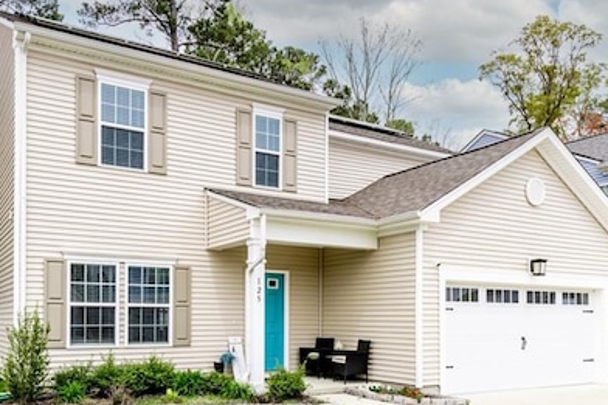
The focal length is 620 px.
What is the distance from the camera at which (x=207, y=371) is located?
10.9 meters

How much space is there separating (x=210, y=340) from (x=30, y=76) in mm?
5479

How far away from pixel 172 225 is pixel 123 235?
3.14 feet

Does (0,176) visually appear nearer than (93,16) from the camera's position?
Yes

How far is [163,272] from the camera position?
35.5 ft

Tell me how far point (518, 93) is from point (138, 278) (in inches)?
900

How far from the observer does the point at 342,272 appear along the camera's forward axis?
488 inches

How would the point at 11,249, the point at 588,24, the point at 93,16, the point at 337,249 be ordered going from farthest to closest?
the point at 588,24 > the point at 93,16 > the point at 337,249 > the point at 11,249

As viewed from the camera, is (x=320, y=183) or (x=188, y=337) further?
(x=320, y=183)

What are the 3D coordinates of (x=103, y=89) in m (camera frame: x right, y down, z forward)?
(-3.48, -1.96, 10.58)

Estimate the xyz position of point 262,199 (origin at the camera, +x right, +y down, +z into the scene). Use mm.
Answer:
(-777, -51, 11504)

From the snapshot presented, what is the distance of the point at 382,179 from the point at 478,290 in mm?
3881

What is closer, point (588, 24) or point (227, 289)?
point (227, 289)

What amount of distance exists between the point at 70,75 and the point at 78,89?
0.26 m

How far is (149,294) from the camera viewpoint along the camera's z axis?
10572 mm

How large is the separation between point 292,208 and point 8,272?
502 cm

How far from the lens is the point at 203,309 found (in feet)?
36.5

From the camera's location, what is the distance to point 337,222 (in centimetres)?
1101

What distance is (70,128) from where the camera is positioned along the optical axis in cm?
1021

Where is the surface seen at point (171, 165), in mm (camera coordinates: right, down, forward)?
(-2435, -679, 11216)

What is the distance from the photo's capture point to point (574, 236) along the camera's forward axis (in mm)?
13502

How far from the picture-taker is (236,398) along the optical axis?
8958 mm

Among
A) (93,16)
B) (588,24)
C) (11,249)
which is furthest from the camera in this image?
(588,24)
